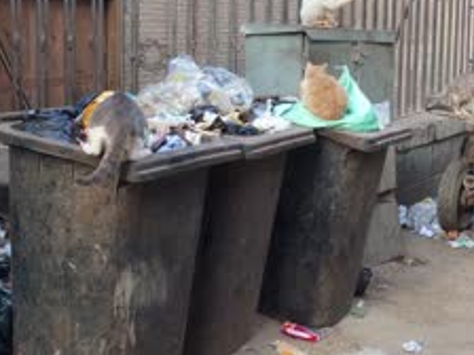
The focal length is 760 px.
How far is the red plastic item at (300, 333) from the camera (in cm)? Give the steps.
Opposite edges: (280, 326), (320, 339)
Real size: about 23.9 cm
Size in pixels = sqrt((320 - 280)^2 + (339 - 326)^2) = 42 px
Depth = focal length * real size / size in pixels = 760 * 23.9 / 42 = 432.5 cm
